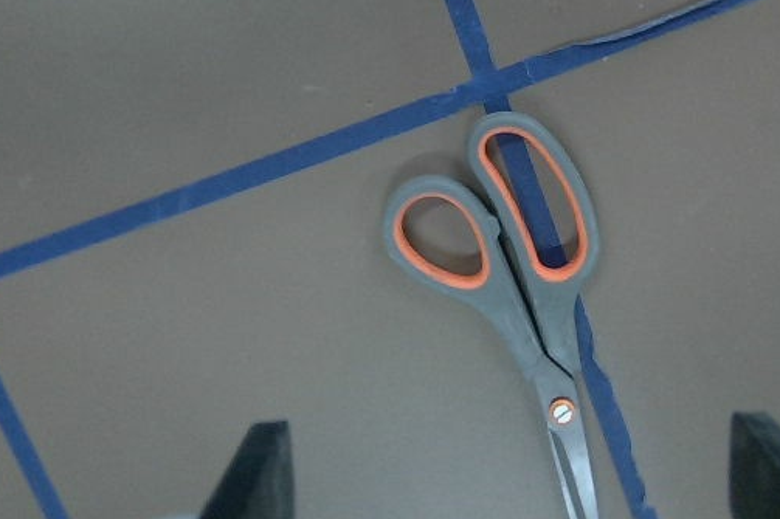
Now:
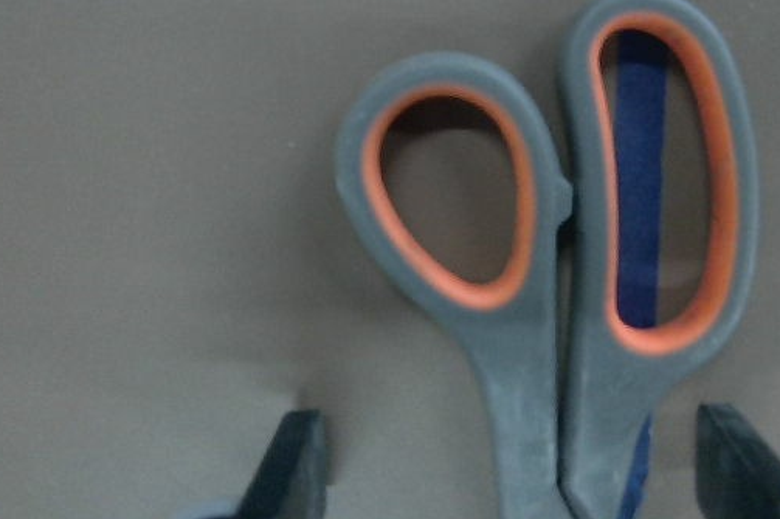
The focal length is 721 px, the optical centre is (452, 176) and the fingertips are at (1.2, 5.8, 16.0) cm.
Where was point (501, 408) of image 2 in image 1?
[501, 328]
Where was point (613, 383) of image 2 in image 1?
[549, 299]
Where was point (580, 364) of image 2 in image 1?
[531, 296]
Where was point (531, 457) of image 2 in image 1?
[526, 346]
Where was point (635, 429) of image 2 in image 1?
[570, 316]
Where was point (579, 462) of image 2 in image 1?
[551, 340]
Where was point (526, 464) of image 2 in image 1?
[525, 349]
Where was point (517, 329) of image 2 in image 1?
[495, 290]
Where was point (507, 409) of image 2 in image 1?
[505, 327]
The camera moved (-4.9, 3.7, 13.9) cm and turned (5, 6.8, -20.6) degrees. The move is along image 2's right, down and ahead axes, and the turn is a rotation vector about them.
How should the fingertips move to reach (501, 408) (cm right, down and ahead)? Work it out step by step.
Same point in image 1: (501, 328)
Lens distortion: small
Corrected for the turn = (501, 328) rotated by (-5, -6.8, 20.6) degrees = (348, 387)
Shift in x = 348 - 501 = -153 px
Pixels from centre = 348 - 452 = -104 px
Depth = (focal length × move right - pixels from centre × move ahead) / shift = (721 × (-4.9) - (-104) × 13.9) / (-153) = (-3532.9 - (-1445.6)) / (-153) = -2087.3 / (-153) = 13.6 cm
Right of the camera = (x - centre x) × depth / focal length = (501 - 452) × 13.6 / 721 = 0.9 cm
Down from the camera = (y - centre y) × depth / focal length = (408 - 176) × 13.6 / 721 = 4.4 cm
From the fingertips = (right, down, depth) - fingertips = (0.9, 4.4, 13.6) - (1.2, 5.8, 16.0) = (-0.3, -1.4, -2.4) cm
Between the fingers? maybe
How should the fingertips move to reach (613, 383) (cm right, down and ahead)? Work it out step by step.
Same point in image 1: (549, 299)
Lens distortion: small
Corrected for the turn = (549, 299) rotated by (-5, -6.8, 20.6) degrees = (404, 374)
Shift in x = 404 - 613 = -209 px
Pixels from centre = 404 - 452 = -48 px
Depth = (focal length × move right - pixels from centre × move ahead) / shift = (721 × (-4.9) - (-48) × 13.9) / (-209) = (-3532.9 - (-667.2)) / (-209) = -2865.7 / (-209) = 13.7 cm
Right of the camera = (x - centre x) × depth / focal length = (613 - 452) × 13.7 / 721 = 3.1 cm
Down from the camera = (y - centre y) × depth / focal length = (383 - 176) × 13.7 / 721 = 3.9 cm
From the fingertips = (right, down, depth) - fingertips = (3.1, 3.9, 13.7) - (1.2, 5.8, 16.0) = (1.9, -1.9, -2.3) cm
Between the fingers? no
